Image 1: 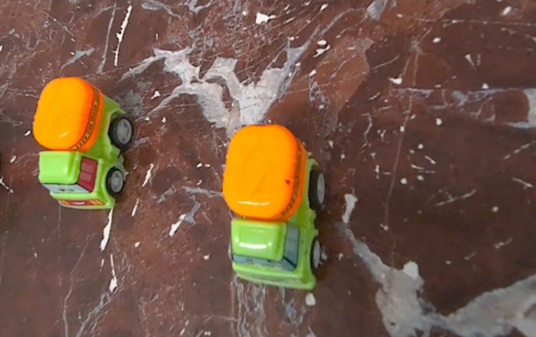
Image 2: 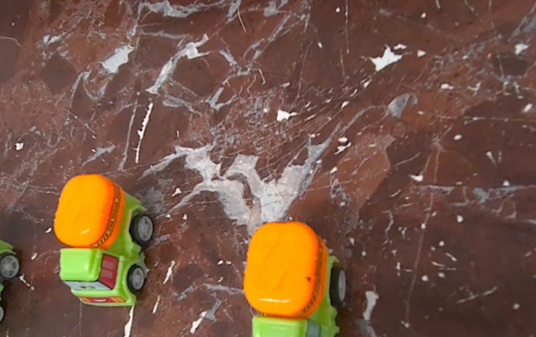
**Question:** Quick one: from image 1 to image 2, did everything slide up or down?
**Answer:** down

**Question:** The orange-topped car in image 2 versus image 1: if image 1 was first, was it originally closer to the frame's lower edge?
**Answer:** no

